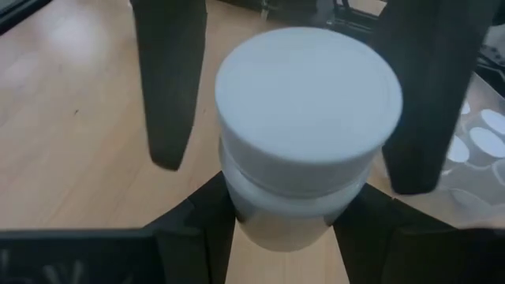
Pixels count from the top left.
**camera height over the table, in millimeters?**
~235 mm

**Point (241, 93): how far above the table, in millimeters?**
~197 mm

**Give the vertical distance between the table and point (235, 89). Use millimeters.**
~197 mm

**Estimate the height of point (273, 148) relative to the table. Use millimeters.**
~197 mm

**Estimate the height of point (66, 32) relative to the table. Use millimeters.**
~0 mm

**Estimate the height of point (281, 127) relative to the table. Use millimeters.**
~198 mm

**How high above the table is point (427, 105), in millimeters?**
~194 mm

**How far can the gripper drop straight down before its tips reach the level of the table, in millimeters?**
~137 mm

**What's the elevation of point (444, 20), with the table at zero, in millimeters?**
~207 mm

